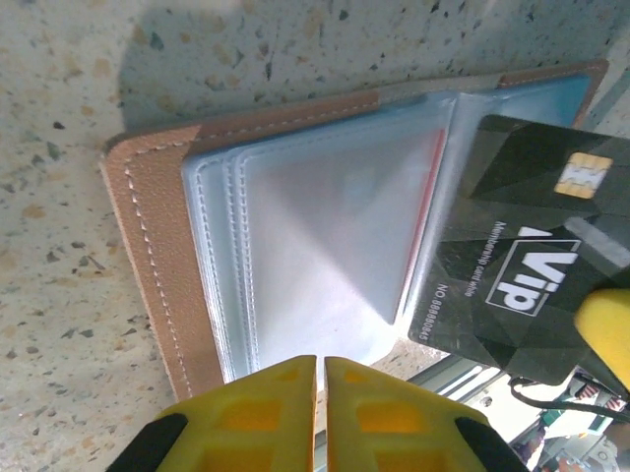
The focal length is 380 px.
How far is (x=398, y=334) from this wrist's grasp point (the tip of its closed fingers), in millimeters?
59

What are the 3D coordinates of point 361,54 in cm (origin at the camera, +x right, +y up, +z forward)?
(1.0, 4.0, 8.3)

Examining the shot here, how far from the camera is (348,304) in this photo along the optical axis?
11.2cm

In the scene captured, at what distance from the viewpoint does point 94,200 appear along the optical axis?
6.9cm

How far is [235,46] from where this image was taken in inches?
2.68

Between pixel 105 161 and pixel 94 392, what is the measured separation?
0.206 feet

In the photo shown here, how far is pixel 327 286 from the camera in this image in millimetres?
101

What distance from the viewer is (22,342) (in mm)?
76

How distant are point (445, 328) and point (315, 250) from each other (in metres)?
0.071

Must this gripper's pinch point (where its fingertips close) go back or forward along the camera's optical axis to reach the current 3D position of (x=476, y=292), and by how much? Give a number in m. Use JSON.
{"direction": "forward", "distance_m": 0.032}

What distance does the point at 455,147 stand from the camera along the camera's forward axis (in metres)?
0.102

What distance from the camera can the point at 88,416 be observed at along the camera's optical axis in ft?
0.313

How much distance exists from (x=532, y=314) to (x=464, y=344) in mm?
26

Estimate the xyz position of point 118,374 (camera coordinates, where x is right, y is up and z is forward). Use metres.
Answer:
(-0.048, -0.034, 0.094)

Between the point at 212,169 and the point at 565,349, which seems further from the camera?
the point at 565,349

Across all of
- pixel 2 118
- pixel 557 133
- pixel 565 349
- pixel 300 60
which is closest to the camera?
pixel 2 118

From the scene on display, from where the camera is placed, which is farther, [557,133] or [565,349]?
[565,349]

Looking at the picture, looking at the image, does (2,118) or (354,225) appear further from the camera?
(354,225)

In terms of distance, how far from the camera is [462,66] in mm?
103

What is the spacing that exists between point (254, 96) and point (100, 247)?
0.138 feet

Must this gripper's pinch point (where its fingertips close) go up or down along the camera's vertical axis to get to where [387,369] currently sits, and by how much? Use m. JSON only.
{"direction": "down", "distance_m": 0.031}

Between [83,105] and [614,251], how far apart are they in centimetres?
12.8

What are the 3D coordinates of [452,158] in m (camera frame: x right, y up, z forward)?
(0.037, 0.021, 0.104)

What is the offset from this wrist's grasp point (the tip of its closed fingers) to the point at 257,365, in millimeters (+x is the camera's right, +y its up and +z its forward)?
(-17, -1, 12)

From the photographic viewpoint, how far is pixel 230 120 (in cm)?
7.0

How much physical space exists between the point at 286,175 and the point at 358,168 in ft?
0.058

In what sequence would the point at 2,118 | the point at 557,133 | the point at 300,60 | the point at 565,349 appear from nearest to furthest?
the point at 2,118 < the point at 300,60 < the point at 557,133 < the point at 565,349
